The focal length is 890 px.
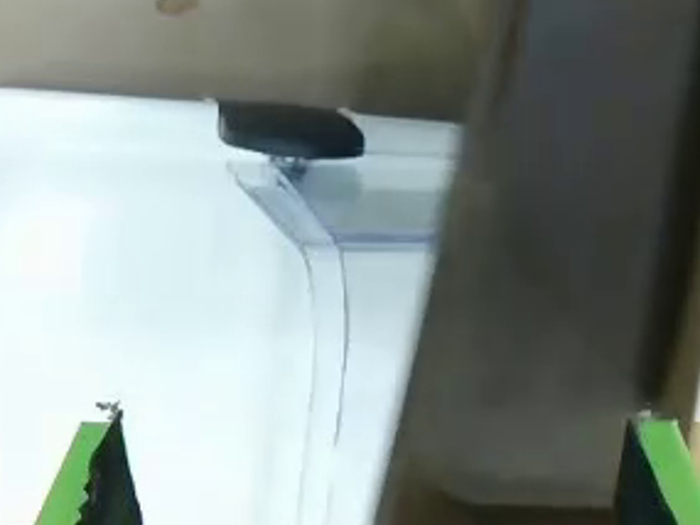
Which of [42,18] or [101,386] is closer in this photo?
[42,18]

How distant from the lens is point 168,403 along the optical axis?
397 millimetres

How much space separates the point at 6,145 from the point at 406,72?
6.86 inches

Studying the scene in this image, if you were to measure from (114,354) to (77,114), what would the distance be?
0.364 ft

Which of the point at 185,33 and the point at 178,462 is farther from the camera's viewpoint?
the point at 178,462

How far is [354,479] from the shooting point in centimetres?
43.3

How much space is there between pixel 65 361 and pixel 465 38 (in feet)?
0.753

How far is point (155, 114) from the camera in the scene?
0.338 m

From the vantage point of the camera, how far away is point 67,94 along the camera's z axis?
1.085ft

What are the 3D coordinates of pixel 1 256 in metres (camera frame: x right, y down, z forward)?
(-0.147, -0.001, 0.356)

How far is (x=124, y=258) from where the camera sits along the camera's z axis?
370 millimetres

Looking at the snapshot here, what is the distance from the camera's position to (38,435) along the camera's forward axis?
1.264 feet

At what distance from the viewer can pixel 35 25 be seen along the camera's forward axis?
1.123ft

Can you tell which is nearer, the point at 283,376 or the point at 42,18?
the point at 42,18

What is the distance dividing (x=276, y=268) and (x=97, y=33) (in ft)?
0.420

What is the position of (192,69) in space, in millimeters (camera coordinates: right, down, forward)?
(-66, -80, 363)

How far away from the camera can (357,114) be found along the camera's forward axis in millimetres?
368
